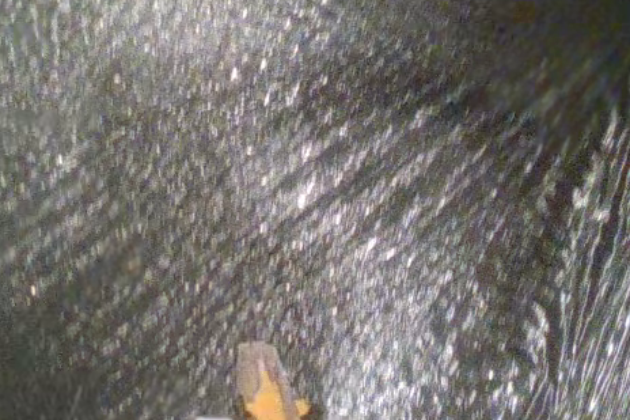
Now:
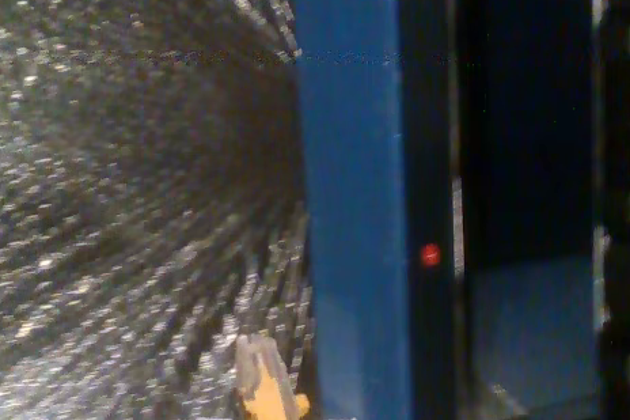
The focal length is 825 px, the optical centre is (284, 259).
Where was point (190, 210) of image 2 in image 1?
[546, 59]
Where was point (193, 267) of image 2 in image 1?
[555, 113]
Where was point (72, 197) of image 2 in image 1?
[436, 61]
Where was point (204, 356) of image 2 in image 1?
[573, 197]
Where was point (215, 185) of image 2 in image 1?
[567, 34]
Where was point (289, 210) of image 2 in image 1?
out of view
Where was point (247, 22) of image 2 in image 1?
out of view
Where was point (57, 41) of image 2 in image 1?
out of view
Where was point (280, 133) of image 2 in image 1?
out of view
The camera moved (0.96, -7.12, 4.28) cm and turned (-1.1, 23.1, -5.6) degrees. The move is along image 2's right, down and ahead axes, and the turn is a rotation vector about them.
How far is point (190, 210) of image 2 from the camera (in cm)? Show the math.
Same point in image 1: (546, 59)
Lens distortion: small
Corrected for the turn = (546, 59) rotated by (1.1, -23.1, 5.6) degrees = (224, 61)
Disparity in y = 61 - 210 = -149 px
Pixels from centre = 61 - 259 = -198 px
Depth = (focal length * move down - pixels from centre * move ahead) / disparity = (825 * (-7.12) - (-198) * 4.28) / (-149) = (-5874 - (-847.44)) / (-149) = -5026.56 / (-149) = 33.7 cm
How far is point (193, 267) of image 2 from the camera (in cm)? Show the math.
Same point in image 1: (555, 113)
Lens distortion: small
Corrected for the turn = (555, 113) rotated by (1.1, -23.1, 5.6) degrees = (227, 114)
Disparity in y = 114 - 267 = -153 px
Pixels from centre = 114 - 259 = -145 px
Depth = (focal length * move down - pixels from centre * move ahead) / disparity = (825 * (-7.12) - (-145) * 4.28) / (-153) = (-5874 - (-620.6)) / (-153) = -5253.4 / (-153) = 34.3 cm
